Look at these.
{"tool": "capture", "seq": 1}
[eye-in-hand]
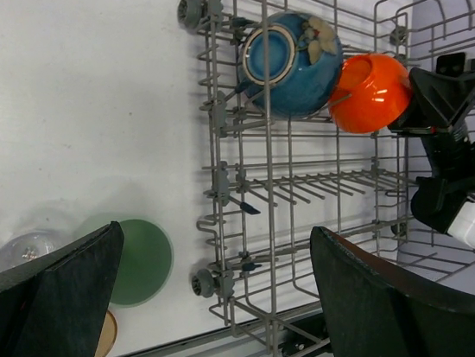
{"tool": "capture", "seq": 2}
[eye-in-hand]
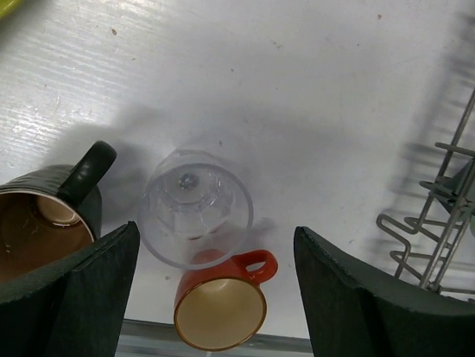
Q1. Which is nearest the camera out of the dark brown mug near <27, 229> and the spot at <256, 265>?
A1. The dark brown mug near <27, 229>

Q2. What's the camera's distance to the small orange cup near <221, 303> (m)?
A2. 0.261 meters

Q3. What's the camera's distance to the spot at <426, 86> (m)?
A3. 0.268 meters

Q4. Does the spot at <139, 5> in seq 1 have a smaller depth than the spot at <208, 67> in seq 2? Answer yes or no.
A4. No

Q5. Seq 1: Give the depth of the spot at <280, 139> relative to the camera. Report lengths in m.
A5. 0.506 meters

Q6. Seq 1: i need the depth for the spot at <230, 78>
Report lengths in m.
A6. 0.449 meters

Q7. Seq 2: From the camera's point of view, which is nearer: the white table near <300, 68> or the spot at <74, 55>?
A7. The spot at <74, 55>

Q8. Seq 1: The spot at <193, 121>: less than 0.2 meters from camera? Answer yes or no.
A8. No

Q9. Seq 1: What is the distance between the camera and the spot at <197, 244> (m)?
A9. 0.437 meters

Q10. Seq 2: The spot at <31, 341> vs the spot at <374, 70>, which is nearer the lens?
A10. The spot at <31, 341>

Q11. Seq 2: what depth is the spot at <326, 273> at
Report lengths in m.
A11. 0.101 meters

